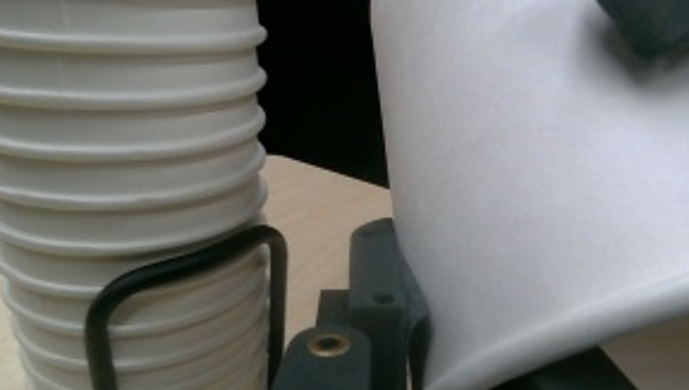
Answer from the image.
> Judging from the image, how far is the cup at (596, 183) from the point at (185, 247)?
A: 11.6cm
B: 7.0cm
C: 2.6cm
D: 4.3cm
A
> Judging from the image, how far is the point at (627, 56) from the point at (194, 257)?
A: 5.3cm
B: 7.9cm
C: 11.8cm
C
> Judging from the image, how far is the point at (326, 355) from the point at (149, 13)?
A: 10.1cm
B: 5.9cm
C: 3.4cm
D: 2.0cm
A
